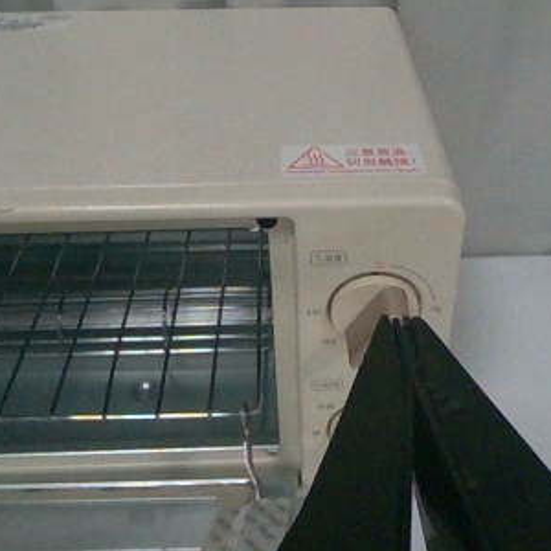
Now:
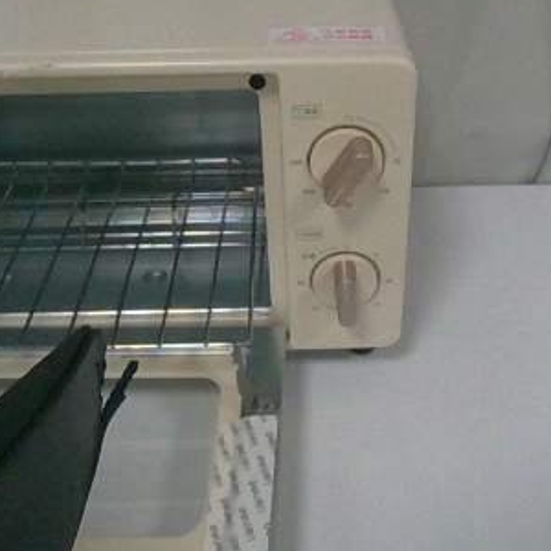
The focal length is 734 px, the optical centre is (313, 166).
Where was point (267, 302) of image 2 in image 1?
[275, 439]
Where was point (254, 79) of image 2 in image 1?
[264, 220]
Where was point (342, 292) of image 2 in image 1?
hidden
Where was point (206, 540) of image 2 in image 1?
out of view
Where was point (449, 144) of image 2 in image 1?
[471, 214]
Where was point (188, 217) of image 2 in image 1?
[176, 319]
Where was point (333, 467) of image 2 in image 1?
out of view
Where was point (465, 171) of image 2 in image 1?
[488, 242]
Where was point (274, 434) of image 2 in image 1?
out of view
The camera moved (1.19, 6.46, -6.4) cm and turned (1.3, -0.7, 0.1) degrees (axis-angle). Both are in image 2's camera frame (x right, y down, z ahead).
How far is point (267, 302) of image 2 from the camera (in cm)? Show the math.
Match in image 1: (275, 439)
Lens distortion: small
With the camera's turn undone = (275, 439) rotated by (-1.3, 0.7, -0.1) degrees = (284, 458)
Shift in y = 458 − 302 = 156 px
Pixels from centre = 458 − 166 = 292 px
Depth = (focal length × move down − pixels from centre × move ahead) ÷ shift = (734 × 6.46 − 292 × (-6.4)) ÷ 156 = (4741.64 − (-1868.8)) ÷ 156 = 6610.44 ÷ 156 = 42.4 cm
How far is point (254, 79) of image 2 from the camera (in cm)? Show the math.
Match in image 1: (264, 220)
Lens distortion: small
With the camera's turn undone = (264, 220) rotated by (-1.3, 0.7, -0.1) degrees = (273, 237)
Shift in y = 237 − 79 = 158 px
Pixels from centre = 237 − 166 = 71 px
Depth = (focal length × move down − pixels from centre × move ahead) ÷ shift = (734 × 6.46 − 71 × (-6.4)) ÷ 158 = (4741.64 − (-454.4)) ÷ 158 = 5196.04 ÷ 158 = 32.9 cm
